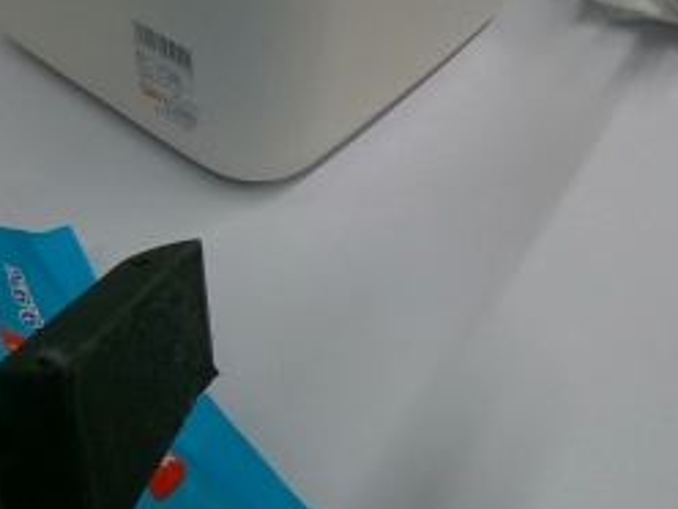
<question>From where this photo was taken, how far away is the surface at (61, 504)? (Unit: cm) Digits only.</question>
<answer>6.7</answer>
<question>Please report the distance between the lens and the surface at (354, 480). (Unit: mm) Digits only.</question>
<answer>181</answer>
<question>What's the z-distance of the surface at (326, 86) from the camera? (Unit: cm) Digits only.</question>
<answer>20.7</answer>
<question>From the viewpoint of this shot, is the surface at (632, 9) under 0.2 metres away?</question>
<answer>Nope</answer>
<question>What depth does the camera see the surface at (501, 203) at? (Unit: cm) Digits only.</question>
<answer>26.0</answer>
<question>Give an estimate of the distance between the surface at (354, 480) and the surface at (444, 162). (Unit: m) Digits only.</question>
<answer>0.149</answer>
